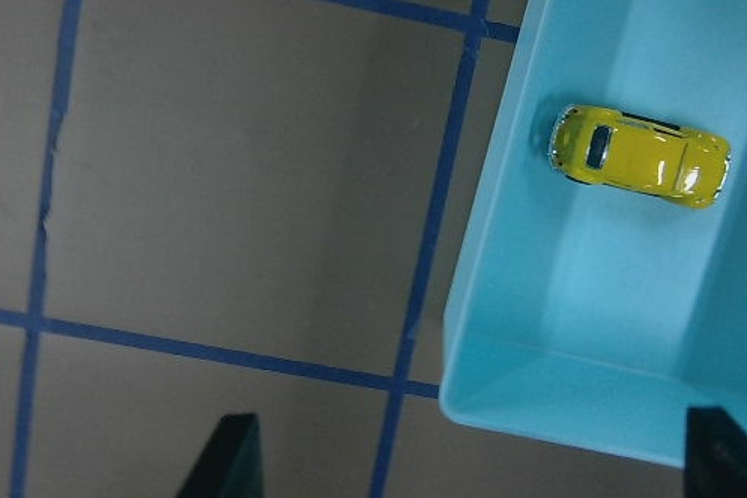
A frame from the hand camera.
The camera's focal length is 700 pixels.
I'm curious how wide the car is.
Answer: about 0.044 metres
What's the physical length of the car?
Answer: about 0.108 metres
Say the depth of the car.
Answer: about 0.413 metres
